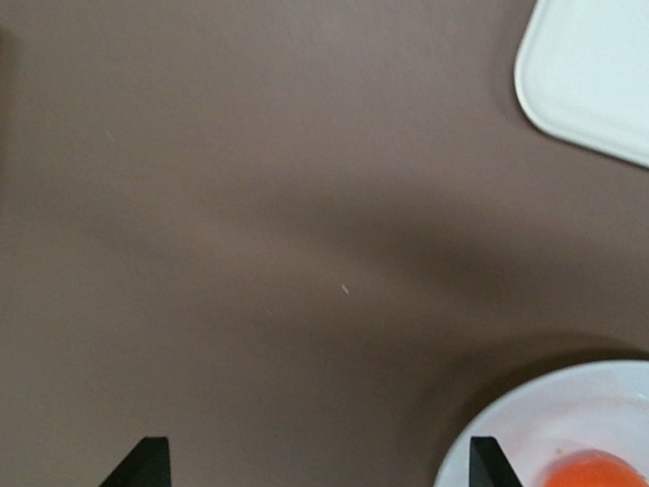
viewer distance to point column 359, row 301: 0.329 meters
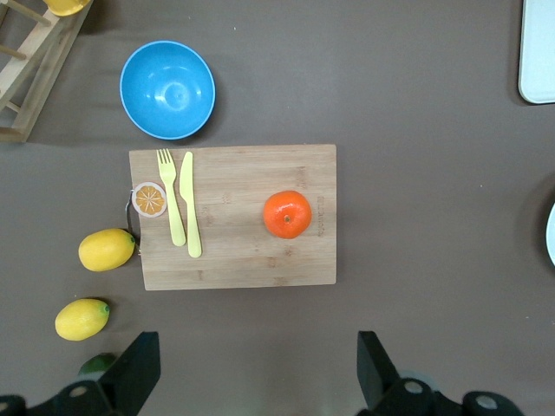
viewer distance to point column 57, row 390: 0.612 meters
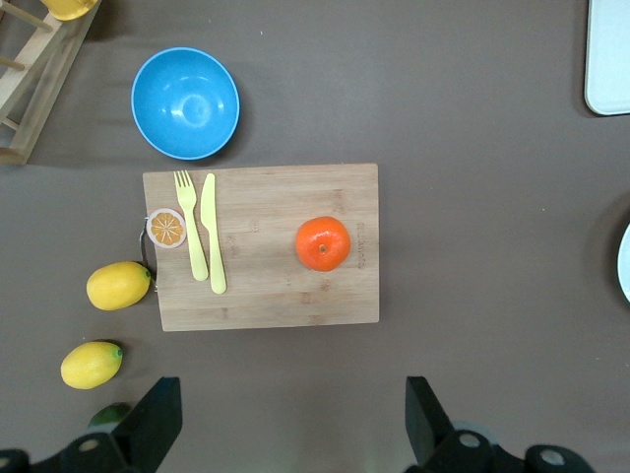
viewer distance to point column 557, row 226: 0.574 meters
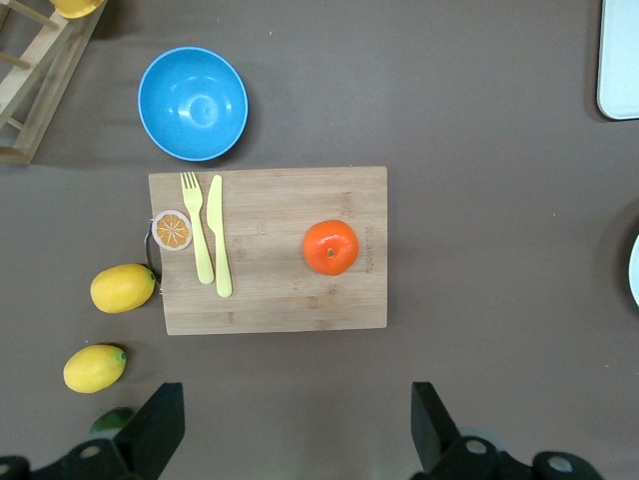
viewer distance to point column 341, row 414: 0.618 meters
